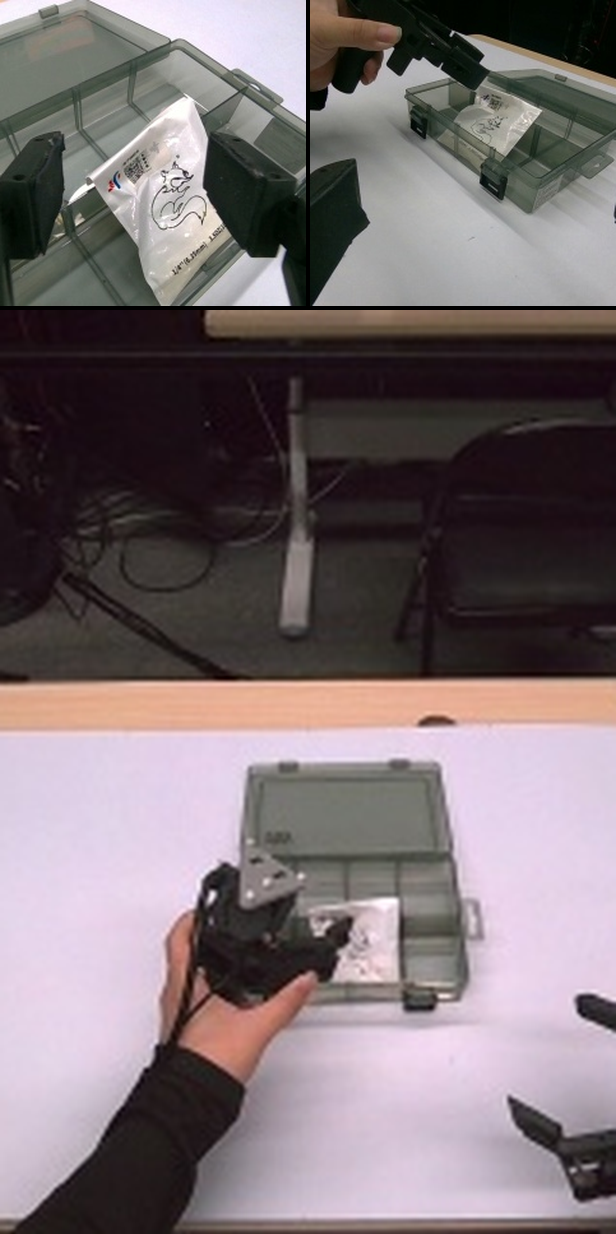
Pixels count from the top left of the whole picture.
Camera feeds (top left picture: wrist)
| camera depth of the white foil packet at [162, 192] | 14.7cm |
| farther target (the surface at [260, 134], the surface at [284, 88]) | the surface at [284, 88] |
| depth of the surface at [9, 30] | 24.6cm |
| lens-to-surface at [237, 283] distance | 15.8cm |
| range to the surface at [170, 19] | 30.6cm |
